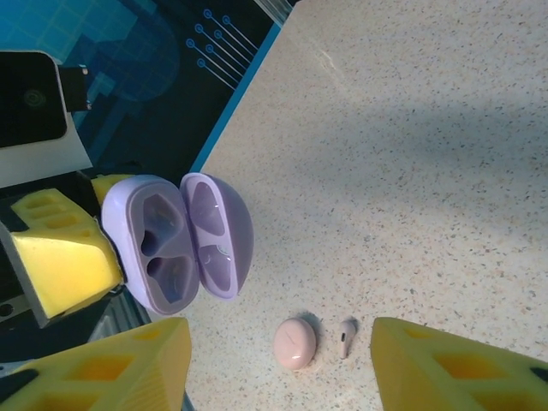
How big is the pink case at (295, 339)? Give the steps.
Actual size ≈ 4.8 cm
Endpoints: (295, 318), (295, 369)
Apparent size = 369 − 318 = 51 px
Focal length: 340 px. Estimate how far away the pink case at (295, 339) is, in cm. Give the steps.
Depth = focal length × actual size ÷ apparent size = 340 × 4.8 ÷ 51 = 32.0 cm
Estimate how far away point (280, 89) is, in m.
0.610
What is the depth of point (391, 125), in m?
0.384
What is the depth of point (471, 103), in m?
0.323
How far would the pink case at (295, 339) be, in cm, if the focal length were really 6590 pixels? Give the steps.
Depth = focal length × actual size ÷ apparent size = 6590 × 4.8 ÷ 51 = 620.2 cm
